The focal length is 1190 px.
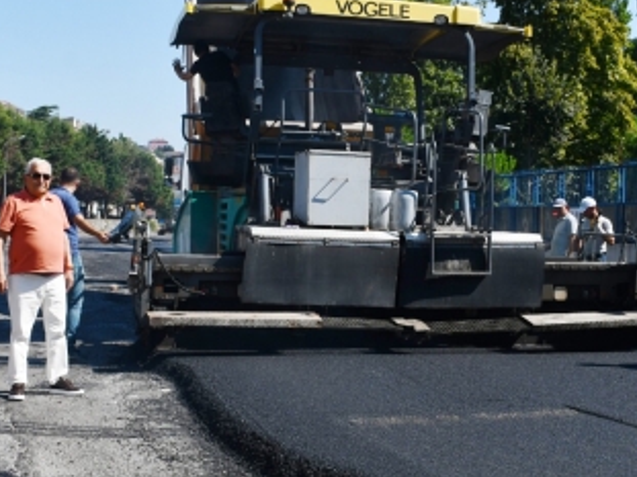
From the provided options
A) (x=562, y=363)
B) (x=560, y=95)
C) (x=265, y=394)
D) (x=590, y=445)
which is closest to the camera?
(x=590, y=445)

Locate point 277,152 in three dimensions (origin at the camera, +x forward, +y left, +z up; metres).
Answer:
(9.74, 0.33, 0.70)

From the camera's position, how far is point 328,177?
30.4 ft

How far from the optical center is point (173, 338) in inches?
369

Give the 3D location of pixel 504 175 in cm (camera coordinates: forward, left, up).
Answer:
(2881, -456, 155)

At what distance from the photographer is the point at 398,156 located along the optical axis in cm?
987

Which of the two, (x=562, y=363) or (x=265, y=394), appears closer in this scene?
(x=265, y=394)

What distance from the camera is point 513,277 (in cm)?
946

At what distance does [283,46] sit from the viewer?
32.4 feet

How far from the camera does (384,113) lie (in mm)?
10005

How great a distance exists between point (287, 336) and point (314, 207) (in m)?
1.20

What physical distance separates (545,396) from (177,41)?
4.48m

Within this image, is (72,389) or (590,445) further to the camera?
(72,389)

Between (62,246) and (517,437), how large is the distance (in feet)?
11.2

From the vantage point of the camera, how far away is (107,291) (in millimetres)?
18250

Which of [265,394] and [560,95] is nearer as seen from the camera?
[265,394]

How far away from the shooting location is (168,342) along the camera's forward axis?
30.6 ft

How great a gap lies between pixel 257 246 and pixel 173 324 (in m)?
0.85

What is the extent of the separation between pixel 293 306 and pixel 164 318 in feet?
3.24

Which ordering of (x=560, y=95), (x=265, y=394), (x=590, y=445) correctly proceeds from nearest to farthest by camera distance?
(x=590, y=445) < (x=265, y=394) < (x=560, y=95)

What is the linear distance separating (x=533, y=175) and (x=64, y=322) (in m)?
20.9

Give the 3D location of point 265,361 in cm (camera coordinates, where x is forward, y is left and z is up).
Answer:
(895, 40, -92)

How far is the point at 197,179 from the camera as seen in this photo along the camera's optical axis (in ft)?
34.7
